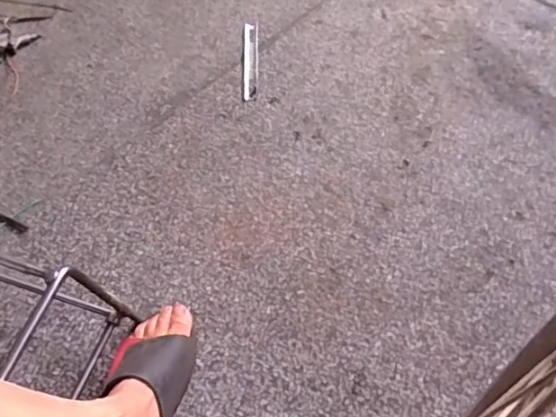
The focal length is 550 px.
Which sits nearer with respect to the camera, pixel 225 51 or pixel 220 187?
pixel 220 187

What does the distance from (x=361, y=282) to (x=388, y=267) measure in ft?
0.135

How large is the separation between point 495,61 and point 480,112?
0.110 m

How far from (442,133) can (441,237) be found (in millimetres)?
177

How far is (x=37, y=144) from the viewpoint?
851 mm

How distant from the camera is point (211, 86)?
887mm

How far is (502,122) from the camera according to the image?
2.653ft

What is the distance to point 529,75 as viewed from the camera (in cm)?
85.0

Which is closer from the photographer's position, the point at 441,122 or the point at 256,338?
the point at 256,338

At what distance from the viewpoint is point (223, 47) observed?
3.056ft

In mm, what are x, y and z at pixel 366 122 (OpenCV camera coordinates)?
(134, -130, 825)

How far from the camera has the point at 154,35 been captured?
0.967 metres

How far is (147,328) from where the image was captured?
25.57 inches

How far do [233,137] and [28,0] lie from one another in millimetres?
547

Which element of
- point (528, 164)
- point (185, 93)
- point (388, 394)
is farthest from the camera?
point (185, 93)

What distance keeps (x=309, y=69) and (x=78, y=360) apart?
0.556 m

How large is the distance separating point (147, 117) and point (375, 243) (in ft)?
1.355

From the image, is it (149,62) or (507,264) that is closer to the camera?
(507,264)

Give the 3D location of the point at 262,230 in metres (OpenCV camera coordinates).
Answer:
(-0.021, 0.030, 0.743)

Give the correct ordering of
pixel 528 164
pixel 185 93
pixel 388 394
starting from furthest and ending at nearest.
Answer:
pixel 185 93 → pixel 528 164 → pixel 388 394

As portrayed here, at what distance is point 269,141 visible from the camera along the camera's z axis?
2.694 ft

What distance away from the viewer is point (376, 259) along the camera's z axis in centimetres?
71.0

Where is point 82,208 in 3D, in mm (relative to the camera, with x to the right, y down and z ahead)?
(-281, -1, 783)
